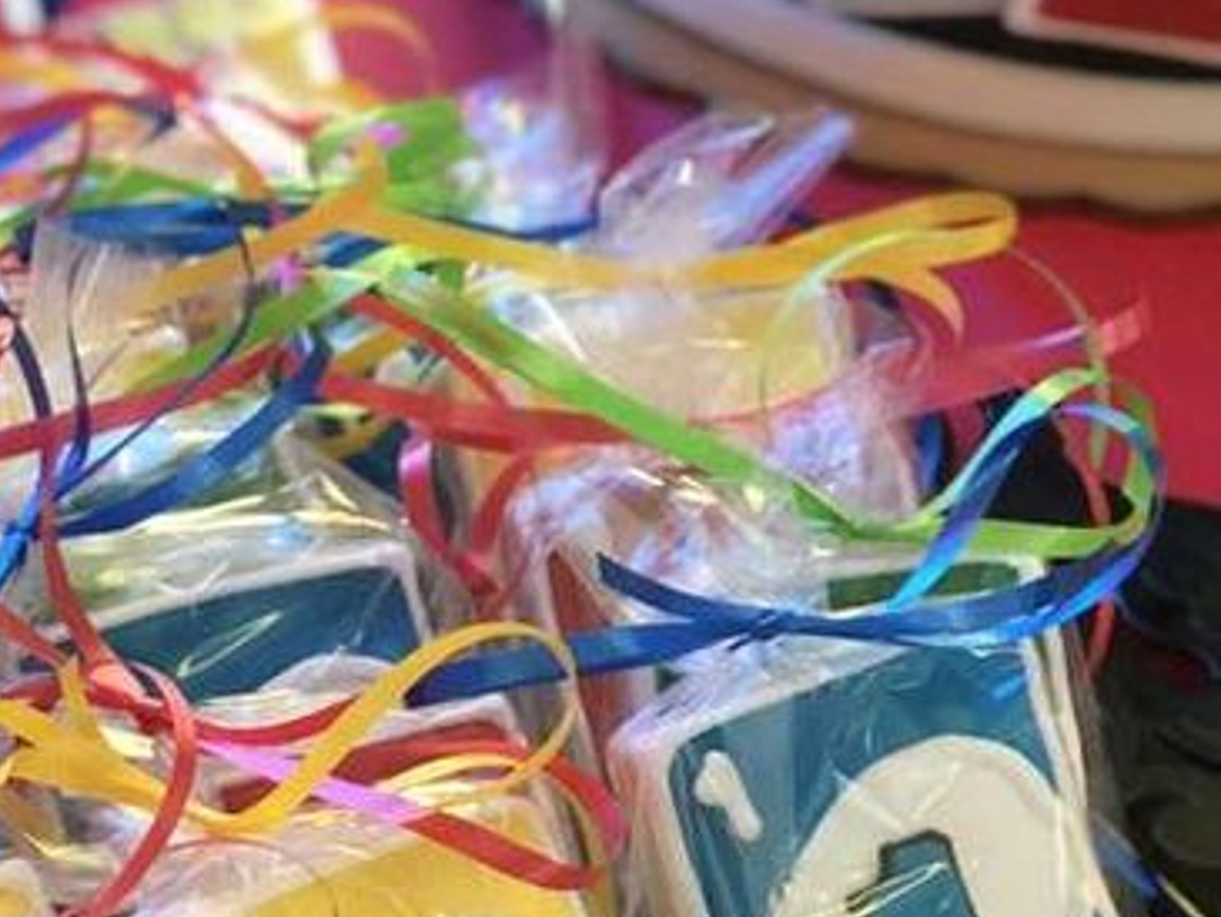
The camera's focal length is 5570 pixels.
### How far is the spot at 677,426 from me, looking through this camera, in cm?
74.4

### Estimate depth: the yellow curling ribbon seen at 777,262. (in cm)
77.6

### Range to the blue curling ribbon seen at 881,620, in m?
0.719

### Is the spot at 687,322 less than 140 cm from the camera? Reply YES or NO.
YES

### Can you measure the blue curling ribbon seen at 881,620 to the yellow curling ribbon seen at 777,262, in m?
0.079

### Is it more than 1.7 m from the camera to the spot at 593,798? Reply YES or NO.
NO

